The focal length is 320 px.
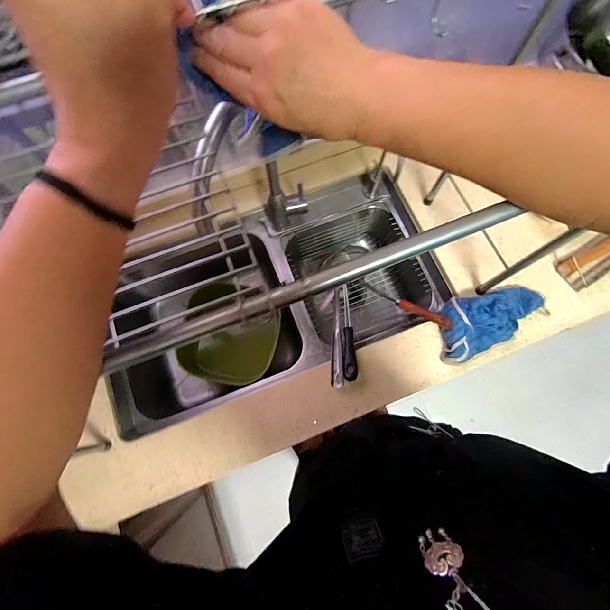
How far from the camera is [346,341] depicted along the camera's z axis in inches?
26.97

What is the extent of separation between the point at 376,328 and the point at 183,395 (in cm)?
56.7

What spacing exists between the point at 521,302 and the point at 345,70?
638 millimetres

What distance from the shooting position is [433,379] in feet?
2.157

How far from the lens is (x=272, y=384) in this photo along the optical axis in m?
0.675

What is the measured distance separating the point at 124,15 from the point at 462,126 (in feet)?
0.626

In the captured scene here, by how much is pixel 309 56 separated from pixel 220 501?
143.9 centimetres

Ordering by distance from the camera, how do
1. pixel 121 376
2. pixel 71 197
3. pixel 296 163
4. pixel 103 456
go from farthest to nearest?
1. pixel 296 163
2. pixel 121 376
3. pixel 103 456
4. pixel 71 197

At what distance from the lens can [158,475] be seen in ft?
2.023

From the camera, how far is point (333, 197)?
0.832 m

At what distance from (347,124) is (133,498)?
2.366 feet

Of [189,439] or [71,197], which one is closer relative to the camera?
[71,197]

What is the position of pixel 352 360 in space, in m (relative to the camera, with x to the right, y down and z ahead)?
(0.099, 0.115, 0.660)

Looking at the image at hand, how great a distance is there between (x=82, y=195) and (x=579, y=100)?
0.267 m

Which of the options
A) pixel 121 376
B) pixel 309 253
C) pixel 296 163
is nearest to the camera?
pixel 121 376

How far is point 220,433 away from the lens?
2.092ft

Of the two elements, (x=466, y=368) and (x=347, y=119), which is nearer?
(x=347, y=119)

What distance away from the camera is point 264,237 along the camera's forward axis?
0.805m

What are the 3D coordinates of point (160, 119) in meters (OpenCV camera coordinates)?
(-0.078, -0.099, 0.170)

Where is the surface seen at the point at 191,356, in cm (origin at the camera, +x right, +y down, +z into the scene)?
(-30.3, 13.7, 84.5)

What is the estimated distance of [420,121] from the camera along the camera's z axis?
0.215 meters

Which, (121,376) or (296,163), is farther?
(296,163)

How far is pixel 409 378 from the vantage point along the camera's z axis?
0.658 meters
